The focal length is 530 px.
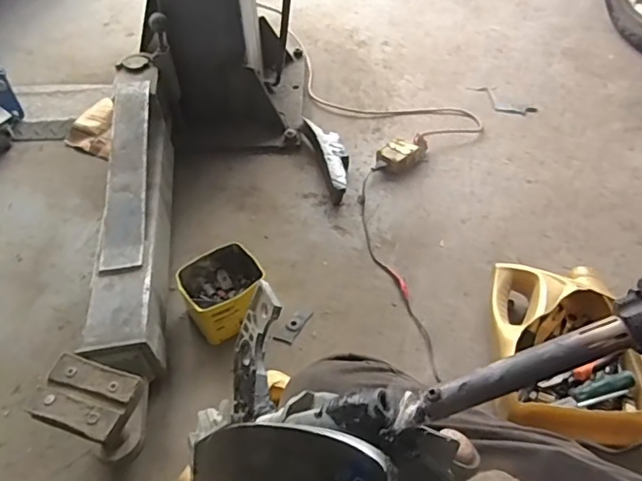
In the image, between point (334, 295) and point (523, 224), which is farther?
point (523, 224)

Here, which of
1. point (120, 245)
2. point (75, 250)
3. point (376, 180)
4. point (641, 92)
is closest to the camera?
point (120, 245)

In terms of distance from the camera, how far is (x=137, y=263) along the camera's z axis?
881 mm

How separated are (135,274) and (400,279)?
472 mm

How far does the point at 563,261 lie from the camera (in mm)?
1030

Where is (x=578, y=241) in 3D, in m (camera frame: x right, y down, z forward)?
(0.518, 0.003, 1.061)

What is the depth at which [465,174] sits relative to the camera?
1.221 metres

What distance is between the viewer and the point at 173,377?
2.887 ft

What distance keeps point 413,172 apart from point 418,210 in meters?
0.142

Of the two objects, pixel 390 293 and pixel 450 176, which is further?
pixel 450 176

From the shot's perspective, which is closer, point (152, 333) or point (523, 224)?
point (152, 333)

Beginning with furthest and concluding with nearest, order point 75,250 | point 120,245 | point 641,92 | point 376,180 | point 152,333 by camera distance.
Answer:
point 641,92 → point 376,180 → point 75,250 → point 120,245 → point 152,333

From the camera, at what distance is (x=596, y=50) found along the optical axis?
164.4 cm

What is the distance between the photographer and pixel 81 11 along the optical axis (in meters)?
2.011

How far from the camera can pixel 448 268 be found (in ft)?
3.315

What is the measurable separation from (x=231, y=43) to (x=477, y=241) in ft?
2.368

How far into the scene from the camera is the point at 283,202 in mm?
1175

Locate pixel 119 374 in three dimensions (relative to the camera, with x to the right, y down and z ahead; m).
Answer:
(-0.256, 0.170, 0.673)

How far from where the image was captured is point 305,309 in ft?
3.120

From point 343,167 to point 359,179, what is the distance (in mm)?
67

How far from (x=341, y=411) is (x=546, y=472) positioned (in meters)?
0.195

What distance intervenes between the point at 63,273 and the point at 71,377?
43.9 cm

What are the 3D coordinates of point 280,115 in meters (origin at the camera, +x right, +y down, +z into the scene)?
(-0.107, -0.330, 1.389)
